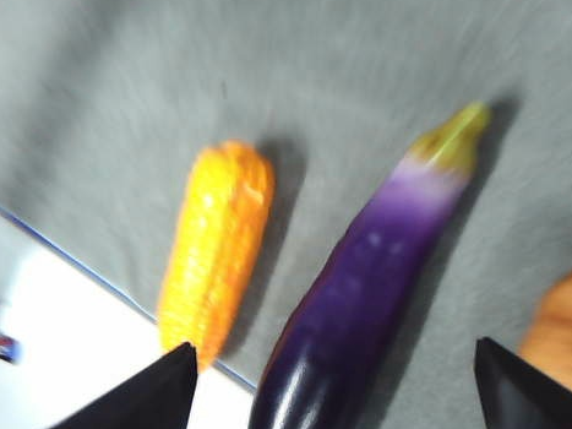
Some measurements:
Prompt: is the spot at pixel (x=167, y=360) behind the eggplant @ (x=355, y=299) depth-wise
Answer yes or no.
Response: no

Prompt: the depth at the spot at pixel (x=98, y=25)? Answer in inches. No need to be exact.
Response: 17 in

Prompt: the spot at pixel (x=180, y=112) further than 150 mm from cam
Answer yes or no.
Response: yes

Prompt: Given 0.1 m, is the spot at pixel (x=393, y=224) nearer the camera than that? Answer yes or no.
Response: no

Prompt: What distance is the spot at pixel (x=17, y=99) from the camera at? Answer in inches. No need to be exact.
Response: 19 in

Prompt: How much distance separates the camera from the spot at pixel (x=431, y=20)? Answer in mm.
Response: 277 mm

